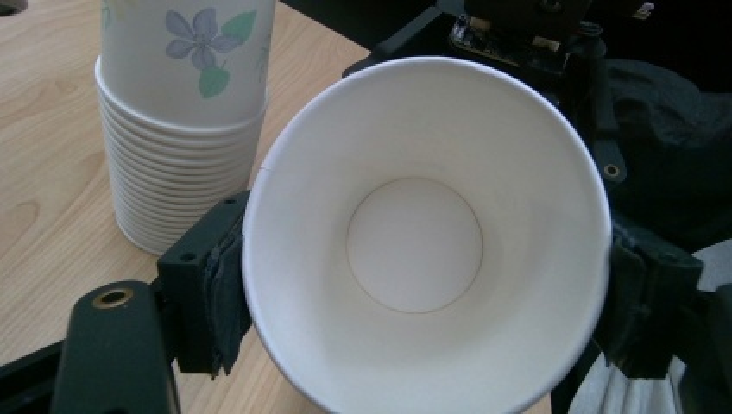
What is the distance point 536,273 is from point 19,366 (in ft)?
0.323

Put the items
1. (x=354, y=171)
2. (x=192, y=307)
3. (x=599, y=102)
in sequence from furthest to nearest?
(x=599, y=102), (x=354, y=171), (x=192, y=307)

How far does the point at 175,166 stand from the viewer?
165mm

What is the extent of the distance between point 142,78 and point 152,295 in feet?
0.350

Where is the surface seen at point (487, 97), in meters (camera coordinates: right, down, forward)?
(0.026, -0.023, 0.079)

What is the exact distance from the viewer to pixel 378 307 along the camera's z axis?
0.372ft

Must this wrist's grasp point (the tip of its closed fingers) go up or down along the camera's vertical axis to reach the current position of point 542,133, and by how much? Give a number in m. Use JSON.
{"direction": "up", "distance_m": 0.017}

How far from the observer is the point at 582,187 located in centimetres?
7.5

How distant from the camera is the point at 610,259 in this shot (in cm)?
7.4

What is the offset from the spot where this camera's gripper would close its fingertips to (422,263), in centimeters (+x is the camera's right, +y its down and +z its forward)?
(0.8, 1.6, 0.6)

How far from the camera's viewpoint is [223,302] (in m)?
0.072

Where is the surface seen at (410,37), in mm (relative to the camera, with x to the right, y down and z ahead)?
(19, -73, 160)

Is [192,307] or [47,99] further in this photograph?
[47,99]

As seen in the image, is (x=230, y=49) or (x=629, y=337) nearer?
(x=629, y=337)

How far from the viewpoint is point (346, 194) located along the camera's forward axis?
0.338 ft

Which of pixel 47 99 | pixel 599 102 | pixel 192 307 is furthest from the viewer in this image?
pixel 47 99

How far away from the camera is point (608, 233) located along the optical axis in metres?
0.073

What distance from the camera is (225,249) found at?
72mm

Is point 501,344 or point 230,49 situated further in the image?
point 230,49

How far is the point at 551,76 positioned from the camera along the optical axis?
5.59 inches

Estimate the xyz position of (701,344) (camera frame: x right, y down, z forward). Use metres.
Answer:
(0.055, 0.023, 0.061)

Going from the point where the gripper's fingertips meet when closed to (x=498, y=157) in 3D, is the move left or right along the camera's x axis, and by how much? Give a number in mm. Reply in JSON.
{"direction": "right", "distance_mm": 22}

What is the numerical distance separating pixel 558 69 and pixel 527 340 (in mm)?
108

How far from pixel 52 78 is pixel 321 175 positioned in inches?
11.41

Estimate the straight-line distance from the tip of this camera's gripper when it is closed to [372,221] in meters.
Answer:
0.011

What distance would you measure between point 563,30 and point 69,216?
262 mm

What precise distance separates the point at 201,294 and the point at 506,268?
0.072m
